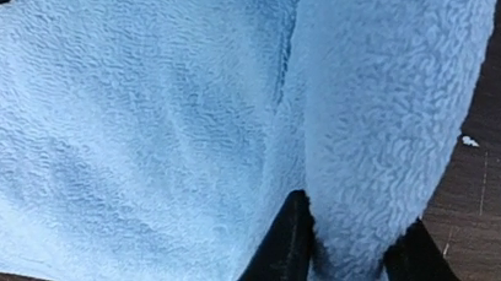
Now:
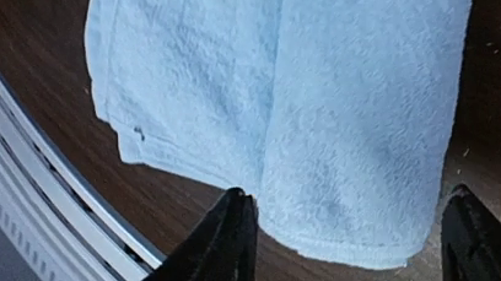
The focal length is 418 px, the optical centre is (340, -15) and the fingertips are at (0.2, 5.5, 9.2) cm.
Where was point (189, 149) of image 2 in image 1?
[7, 249]
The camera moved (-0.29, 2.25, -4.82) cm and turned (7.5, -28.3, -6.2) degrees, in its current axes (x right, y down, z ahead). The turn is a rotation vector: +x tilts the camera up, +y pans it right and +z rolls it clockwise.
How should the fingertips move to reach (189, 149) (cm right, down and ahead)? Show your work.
In image 1: (7, 249)
Lens distortion: too large to triangulate
Depth by eye ≈ 18.2 cm
Right of the camera ≈ -7.3 cm
Down from the camera ≈ 7.9 cm
From the fingertips = (right, down, depth) - fingertips = (-7.3, 7.9, 18.2) - (0.2, 5.5, 9.2) = (-7.5, 2.4, 9.0) cm
Is that point where the fingertips would close? no
